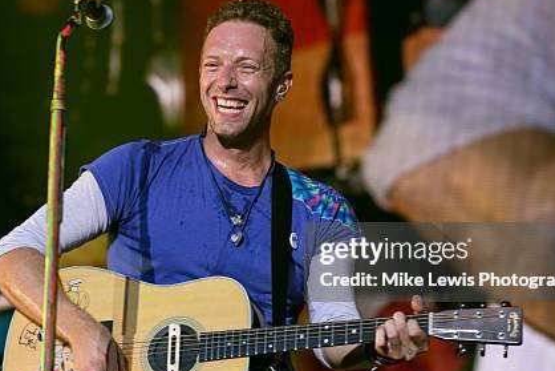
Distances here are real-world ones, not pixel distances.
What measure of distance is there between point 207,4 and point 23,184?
1.13m

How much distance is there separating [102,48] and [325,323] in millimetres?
3710

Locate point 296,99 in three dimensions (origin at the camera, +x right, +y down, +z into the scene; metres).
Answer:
(0.08, -0.37, 9.59)

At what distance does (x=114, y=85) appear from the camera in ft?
32.5

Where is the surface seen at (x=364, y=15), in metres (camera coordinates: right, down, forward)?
(0.37, -0.73, 9.58)

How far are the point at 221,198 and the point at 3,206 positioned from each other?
118 inches

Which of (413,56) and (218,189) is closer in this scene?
(218,189)

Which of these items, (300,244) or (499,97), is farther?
(499,97)

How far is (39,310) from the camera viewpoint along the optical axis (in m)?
6.57

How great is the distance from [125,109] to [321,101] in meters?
0.90

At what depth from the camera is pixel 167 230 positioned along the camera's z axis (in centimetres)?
696

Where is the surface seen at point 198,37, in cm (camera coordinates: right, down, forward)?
(-35, -64, 980)

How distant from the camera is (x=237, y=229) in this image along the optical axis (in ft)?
22.8

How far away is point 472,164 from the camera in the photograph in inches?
362

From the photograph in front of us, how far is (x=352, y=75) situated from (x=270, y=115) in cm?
225

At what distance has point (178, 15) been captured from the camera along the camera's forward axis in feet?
32.4

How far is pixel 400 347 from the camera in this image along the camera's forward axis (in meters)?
6.28

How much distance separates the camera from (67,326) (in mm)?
6503

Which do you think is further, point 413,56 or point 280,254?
point 413,56

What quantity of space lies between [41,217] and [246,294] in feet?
2.62

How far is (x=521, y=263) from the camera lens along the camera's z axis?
8.77m
